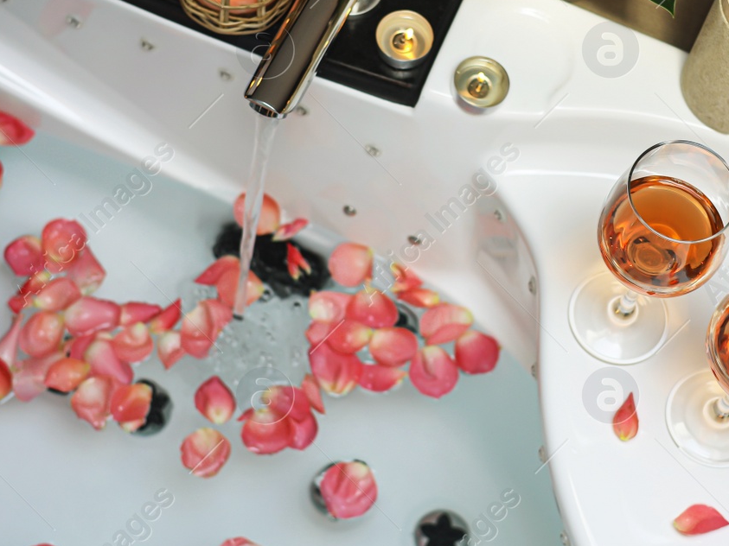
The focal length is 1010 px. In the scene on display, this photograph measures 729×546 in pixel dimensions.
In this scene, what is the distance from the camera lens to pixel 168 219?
119cm

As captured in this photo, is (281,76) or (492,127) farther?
(492,127)

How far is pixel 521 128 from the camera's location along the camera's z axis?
0.87 meters

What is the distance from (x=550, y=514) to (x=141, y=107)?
2.03 feet

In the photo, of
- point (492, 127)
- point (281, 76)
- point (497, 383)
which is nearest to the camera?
point (281, 76)

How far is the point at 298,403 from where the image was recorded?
1.15 metres

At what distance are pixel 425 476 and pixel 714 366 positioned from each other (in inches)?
18.0

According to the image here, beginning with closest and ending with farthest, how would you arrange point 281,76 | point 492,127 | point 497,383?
point 281,76 < point 492,127 < point 497,383

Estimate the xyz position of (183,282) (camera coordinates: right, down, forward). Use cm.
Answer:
(-21, 1, 120)

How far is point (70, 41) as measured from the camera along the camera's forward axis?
104 centimetres

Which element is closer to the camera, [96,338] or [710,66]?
[710,66]

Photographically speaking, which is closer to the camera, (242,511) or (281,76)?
(281,76)

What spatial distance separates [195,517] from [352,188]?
1.31 ft

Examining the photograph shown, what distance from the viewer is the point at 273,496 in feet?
3.71

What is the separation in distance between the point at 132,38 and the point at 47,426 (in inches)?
18.1

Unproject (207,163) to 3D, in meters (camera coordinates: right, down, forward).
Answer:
(-0.17, -0.12, 1.13)

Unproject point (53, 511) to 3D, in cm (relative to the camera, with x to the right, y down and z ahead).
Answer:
(-34, 26, 114)

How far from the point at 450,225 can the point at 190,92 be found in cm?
29

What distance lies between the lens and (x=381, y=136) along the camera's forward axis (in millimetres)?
938

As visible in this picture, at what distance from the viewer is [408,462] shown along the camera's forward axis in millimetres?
1131

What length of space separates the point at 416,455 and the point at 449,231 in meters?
0.27

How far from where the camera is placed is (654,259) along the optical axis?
2.34 ft

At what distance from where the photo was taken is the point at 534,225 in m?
0.87
